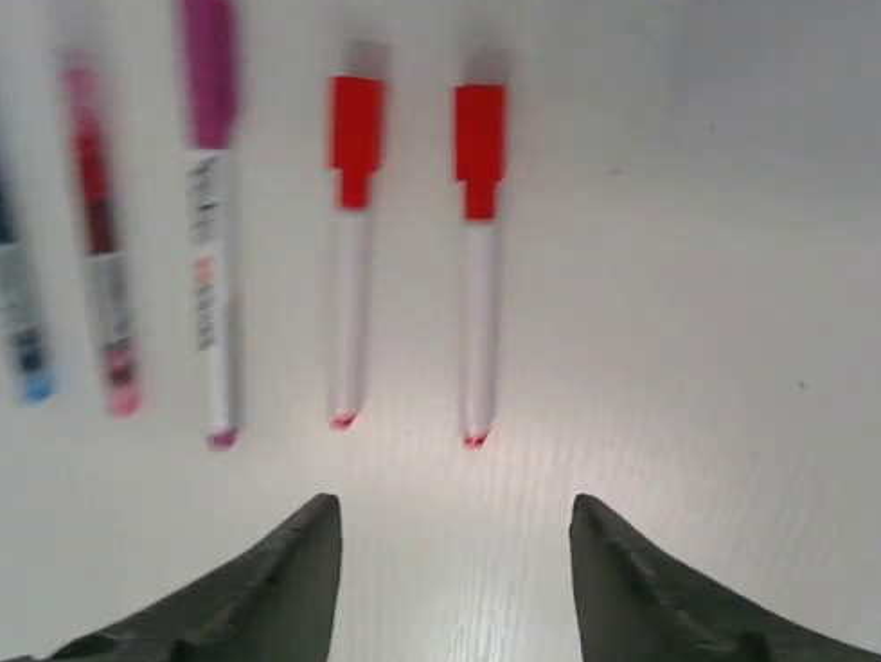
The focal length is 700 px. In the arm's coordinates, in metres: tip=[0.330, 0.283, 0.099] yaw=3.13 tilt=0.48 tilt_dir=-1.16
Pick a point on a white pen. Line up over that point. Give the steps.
White pen: pixel (356, 98)
Spot straight below the gripper: (508, 365)
Gap right in the picture ≈ -0.041 m
Gap up in the picture ≈ 0.076 m
Picture right, in the arm's axes = (cos(yaw), sin(yaw)) = (cos(3.13), sin(3.13)) = (-1.000, 0.012)
Picture up, in the arm's axes = (-sin(yaw), cos(yaw)) = (-0.012, -1.000)
Move = gap right × picture right + gap up × picture up = -0.041 × (-1.000, 0.012) + 0.076 × (-0.012, -1.000) = (0.040, -0.076) m
Target = tip + move = (0.330, 0.283) + (0.040, -0.076) = (0.370, 0.207) m
Length of the move = √(0.040² + (-0.076)²) = 0.086 m
Lined up before moving (within 0.02 m)? 0.086 ≥ 0.02, so no
